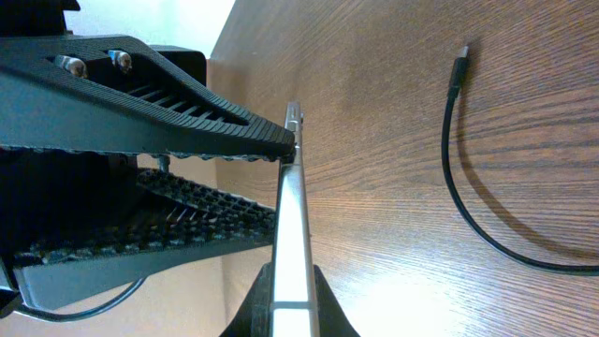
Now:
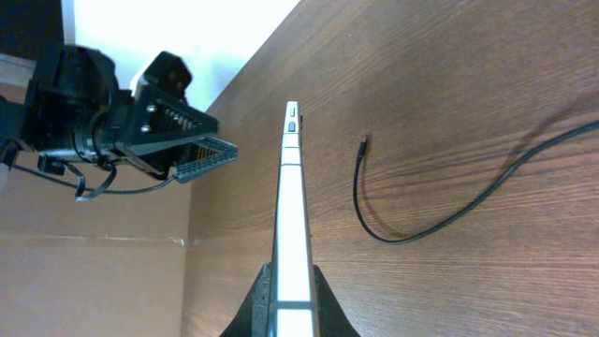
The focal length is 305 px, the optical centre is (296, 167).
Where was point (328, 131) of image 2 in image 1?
[385, 45]
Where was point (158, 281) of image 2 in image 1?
hidden
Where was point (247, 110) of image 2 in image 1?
[261, 32]
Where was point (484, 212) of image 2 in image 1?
out of view
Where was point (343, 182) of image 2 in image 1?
[419, 134]
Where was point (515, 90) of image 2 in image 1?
out of view
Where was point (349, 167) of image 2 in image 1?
[430, 107]
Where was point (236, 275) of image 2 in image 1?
[269, 246]
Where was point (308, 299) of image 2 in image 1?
on the gripper
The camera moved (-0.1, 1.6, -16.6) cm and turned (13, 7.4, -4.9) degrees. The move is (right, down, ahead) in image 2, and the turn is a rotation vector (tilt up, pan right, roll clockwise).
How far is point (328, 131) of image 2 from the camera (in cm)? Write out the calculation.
Same point in image 1: (385, 45)
Lens distortion: small
With the camera's turn undone = (385, 45) rotated by (-13, -7.4, 4.9) degrees = (346, 128)
Shift in x = 346 - 328 = 18 px
Pixels from centre = 346 - 296 = 50 px
Depth = (focal length · move right - pixels from centre · move ahead) / shift = (305 · (-0.1) - 50 · (-16.6)) / 18 = (-30.5 - (-830)) / 18 = 799.5 / 18 = 44.4 cm
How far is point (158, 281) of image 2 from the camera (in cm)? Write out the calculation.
Same point in image 1: hidden, so can't triangulate
Depth ≈ 89.0 cm
